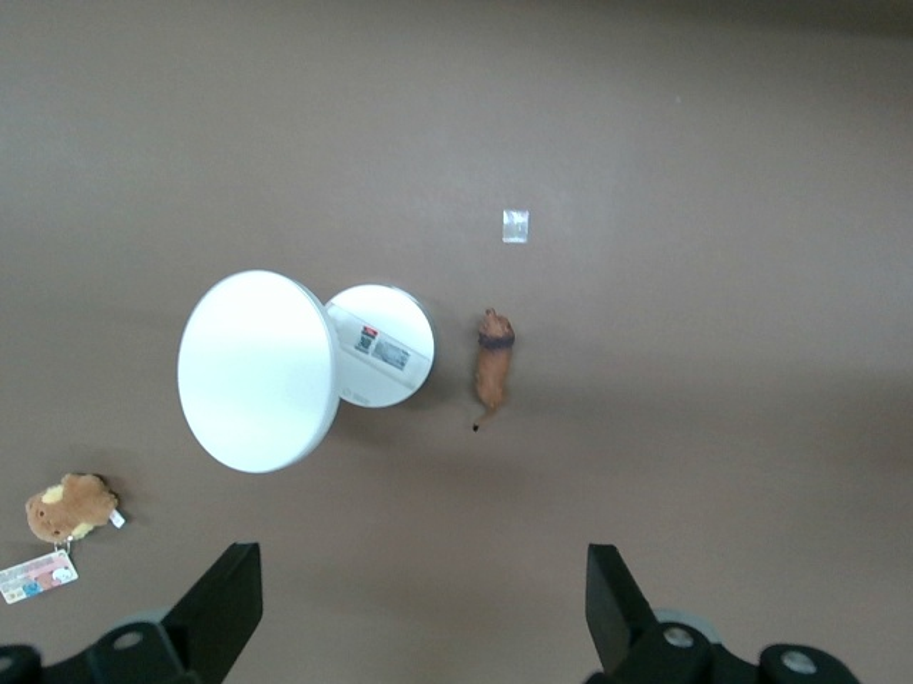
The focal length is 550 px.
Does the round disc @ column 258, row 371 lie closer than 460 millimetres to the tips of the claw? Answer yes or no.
yes
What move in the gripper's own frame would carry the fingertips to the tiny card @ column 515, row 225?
63 millimetres right, 148 millimetres up, 392 millimetres forward
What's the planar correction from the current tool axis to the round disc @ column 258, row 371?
105 millimetres left, 36 millimetres up
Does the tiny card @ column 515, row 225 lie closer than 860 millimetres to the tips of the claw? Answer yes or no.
yes
